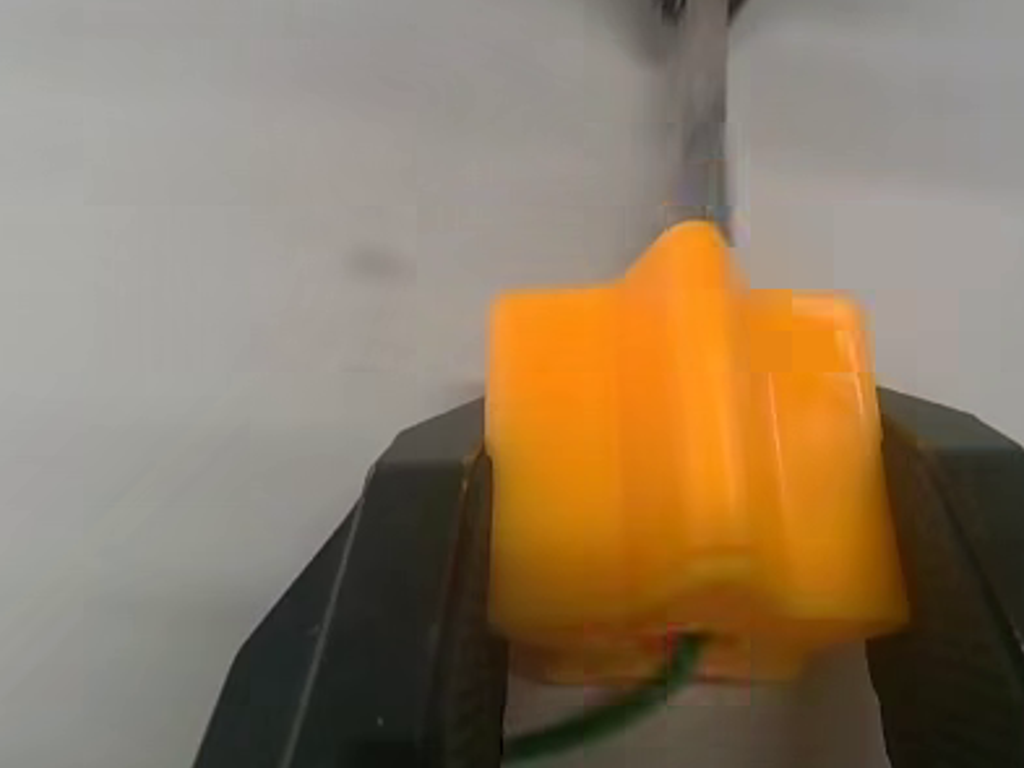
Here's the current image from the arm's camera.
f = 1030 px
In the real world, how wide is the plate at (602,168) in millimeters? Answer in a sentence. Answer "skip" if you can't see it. skip
At which pixel can you see the orange-yellow block, and how far away, in millimeters? Answer "skip" if you can't see it. (689,462), 74 millimeters
